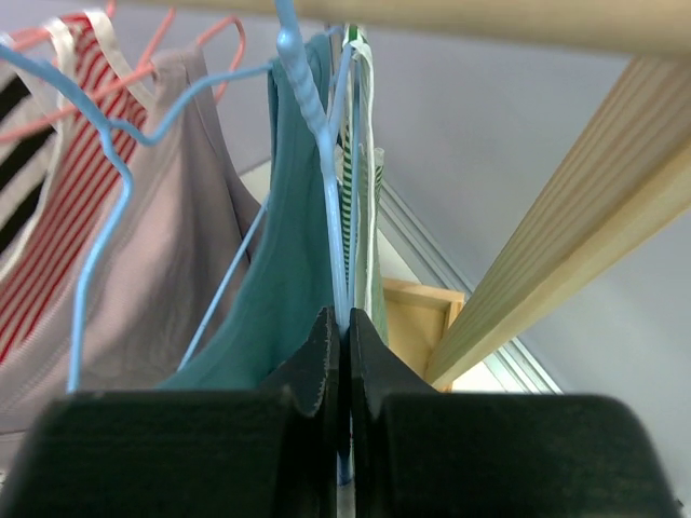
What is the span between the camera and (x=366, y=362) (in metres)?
0.096

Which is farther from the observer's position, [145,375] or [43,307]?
[145,375]

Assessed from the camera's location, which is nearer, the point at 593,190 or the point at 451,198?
the point at 593,190

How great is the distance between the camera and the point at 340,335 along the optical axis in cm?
11.9

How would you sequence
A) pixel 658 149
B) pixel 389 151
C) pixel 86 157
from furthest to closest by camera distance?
pixel 389 151 → pixel 86 157 → pixel 658 149

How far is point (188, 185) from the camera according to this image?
0.286m

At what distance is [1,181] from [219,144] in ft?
0.678

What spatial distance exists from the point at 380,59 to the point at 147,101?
338mm

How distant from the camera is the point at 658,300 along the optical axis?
0.362 metres

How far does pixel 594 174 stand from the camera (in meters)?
0.136

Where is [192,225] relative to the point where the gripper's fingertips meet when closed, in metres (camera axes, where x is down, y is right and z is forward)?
(-0.047, -0.111, 0.155)

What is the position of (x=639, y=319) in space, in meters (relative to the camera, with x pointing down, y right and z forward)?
(0.053, 0.273, 0.394)

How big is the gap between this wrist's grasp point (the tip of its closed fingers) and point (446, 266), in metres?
0.562

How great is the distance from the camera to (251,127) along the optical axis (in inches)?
27.09

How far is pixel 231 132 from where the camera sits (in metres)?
0.670

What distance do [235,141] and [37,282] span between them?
0.478m

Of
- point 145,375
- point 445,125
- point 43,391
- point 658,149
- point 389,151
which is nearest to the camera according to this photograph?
point 658,149

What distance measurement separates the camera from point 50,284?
0.266m

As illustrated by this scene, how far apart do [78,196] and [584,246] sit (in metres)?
0.300

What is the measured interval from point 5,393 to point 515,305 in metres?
0.284

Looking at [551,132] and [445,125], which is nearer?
[551,132]

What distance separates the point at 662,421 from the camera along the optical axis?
446 mm

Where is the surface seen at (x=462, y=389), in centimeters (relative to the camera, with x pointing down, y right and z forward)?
(17.5, 15.8, 58.9)

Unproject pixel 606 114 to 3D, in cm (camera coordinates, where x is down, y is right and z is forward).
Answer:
(-4.8, 8.2, 13.4)

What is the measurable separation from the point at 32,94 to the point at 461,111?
414 millimetres

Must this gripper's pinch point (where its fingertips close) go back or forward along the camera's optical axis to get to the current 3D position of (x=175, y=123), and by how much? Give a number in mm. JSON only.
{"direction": "forward", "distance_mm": 117}

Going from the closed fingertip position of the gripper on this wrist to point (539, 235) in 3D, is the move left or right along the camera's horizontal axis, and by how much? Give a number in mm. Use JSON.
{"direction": "right", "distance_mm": 84}
